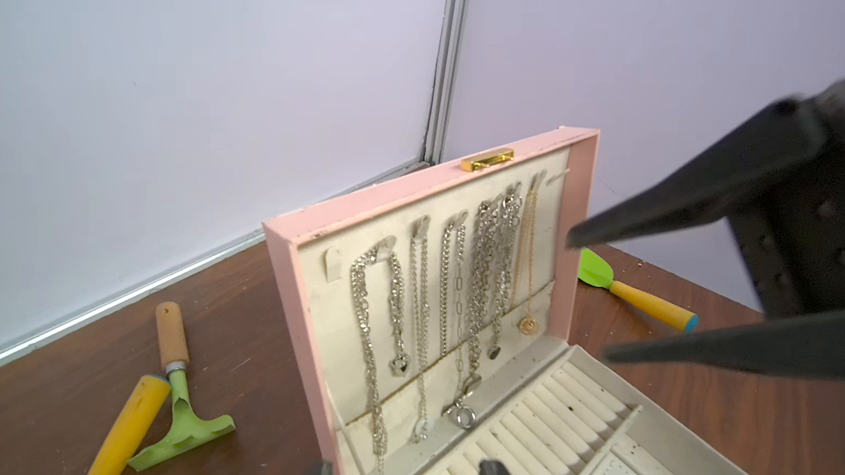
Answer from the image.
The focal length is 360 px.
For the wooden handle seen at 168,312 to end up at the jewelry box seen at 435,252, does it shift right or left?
Right.
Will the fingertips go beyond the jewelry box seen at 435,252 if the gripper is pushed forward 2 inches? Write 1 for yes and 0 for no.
0
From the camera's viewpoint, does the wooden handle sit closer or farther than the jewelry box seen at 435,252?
Farther.
